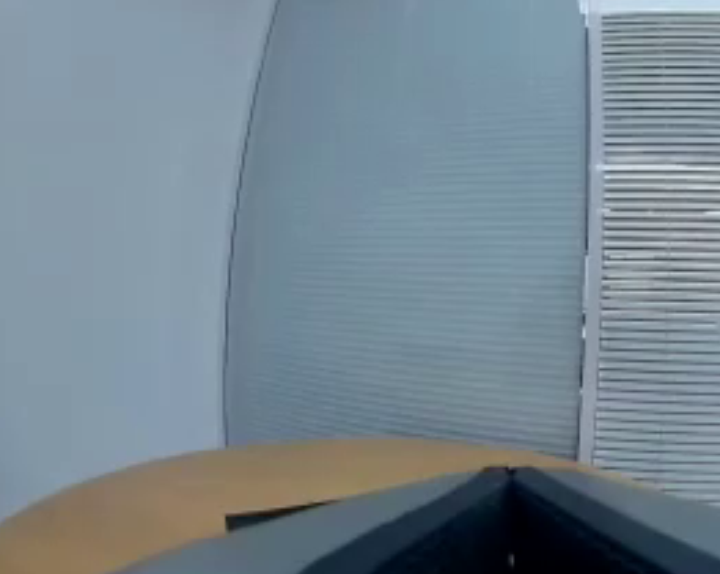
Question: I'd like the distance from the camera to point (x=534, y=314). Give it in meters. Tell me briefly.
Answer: In camera coordinates, point (x=534, y=314) has a depth of 0.893 m.

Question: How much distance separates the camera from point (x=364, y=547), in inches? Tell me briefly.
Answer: Relative to the camera, point (x=364, y=547) sits at a depth of 2.9 in.

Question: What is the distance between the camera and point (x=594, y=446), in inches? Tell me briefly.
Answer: Along the camera's viewing axis, point (x=594, y=446) is 31.3 in out.

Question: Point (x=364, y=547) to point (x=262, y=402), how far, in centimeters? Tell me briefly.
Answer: A string stretched from point (x=364, y=547) to point (x=262, y=402) would measure 132.2 cm.

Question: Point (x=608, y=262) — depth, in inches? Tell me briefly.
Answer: Along the camera's viewing axis, point (x=608, y=262) is 31.5 in out.

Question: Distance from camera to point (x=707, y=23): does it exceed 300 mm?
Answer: Yes.

